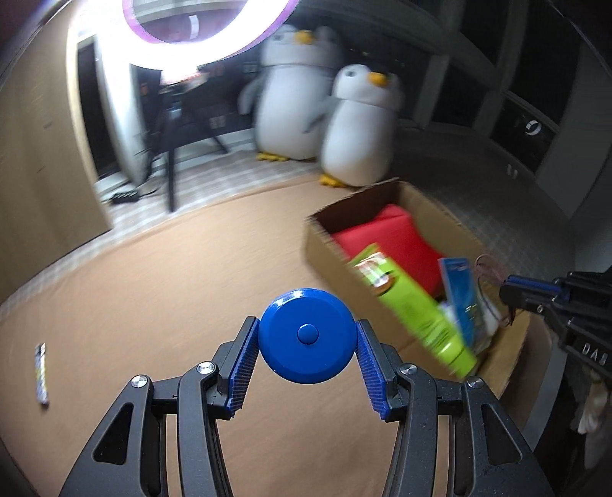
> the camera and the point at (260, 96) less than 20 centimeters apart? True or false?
false
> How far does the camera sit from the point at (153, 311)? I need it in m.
0.213 meters
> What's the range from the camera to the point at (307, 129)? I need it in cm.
31.4 centimeters
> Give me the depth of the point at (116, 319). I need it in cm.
19.7 centimeters
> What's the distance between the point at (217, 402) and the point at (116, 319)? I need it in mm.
233 millimeters
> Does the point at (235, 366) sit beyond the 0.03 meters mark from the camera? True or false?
true
